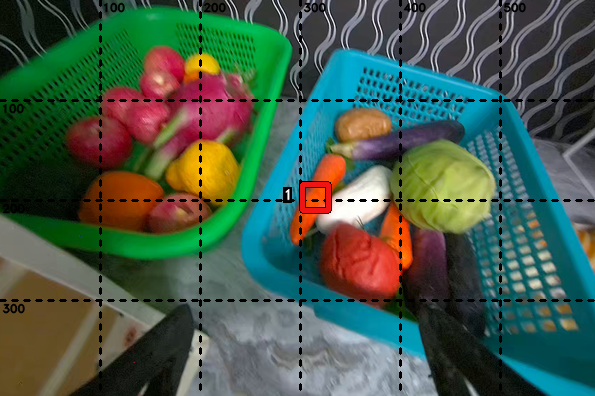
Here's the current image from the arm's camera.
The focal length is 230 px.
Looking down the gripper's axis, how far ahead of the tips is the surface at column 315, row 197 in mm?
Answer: 152
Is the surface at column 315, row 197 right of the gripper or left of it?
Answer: right
